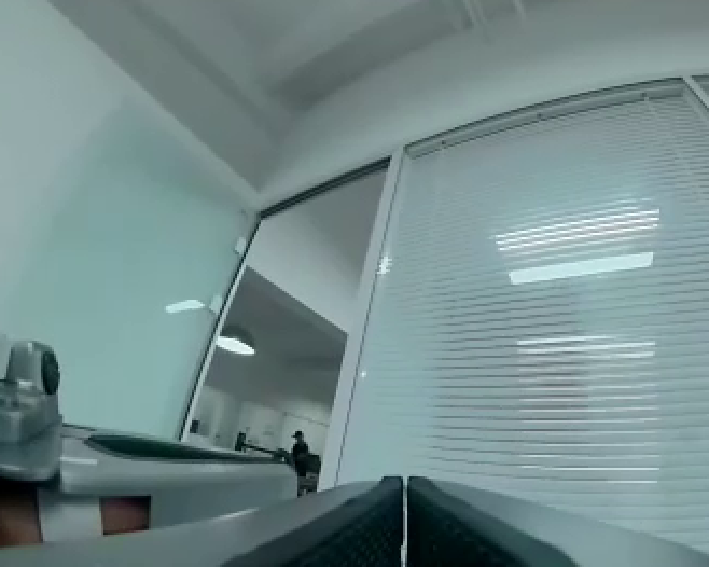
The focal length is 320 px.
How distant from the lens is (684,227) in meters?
0.531

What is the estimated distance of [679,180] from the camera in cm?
58.8

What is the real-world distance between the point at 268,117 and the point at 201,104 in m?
0.518

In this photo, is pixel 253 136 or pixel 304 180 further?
pixel 253 136

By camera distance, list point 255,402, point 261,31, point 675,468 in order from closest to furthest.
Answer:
point 675,468, point 261,31, point 255,402

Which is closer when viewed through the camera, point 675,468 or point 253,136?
point 675,468

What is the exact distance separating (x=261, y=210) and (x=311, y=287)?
2.359 ft

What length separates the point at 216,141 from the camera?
1.967m

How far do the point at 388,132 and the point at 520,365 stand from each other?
125.3 centimetres

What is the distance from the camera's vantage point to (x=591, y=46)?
1040 millimetres

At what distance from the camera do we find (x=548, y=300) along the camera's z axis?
0.662 metres

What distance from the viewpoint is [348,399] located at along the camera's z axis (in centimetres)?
82.3

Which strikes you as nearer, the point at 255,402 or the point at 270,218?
the point at 270,218

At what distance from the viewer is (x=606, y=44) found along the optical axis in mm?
996

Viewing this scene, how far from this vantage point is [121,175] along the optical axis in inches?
53.81

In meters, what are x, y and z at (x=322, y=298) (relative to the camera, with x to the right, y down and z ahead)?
(-0.247, 0.113, 2.477)

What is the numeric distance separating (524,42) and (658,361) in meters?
1.660

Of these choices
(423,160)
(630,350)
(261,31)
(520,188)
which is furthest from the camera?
(261,31)

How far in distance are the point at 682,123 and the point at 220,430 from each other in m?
4.040

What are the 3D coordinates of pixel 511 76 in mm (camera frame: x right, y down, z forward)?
(651, -922, 1205)

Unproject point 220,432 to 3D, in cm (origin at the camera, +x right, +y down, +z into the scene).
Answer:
(-144.7, 153.2, 316.4)

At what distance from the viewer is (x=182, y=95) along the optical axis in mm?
1840

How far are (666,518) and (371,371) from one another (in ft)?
2.388
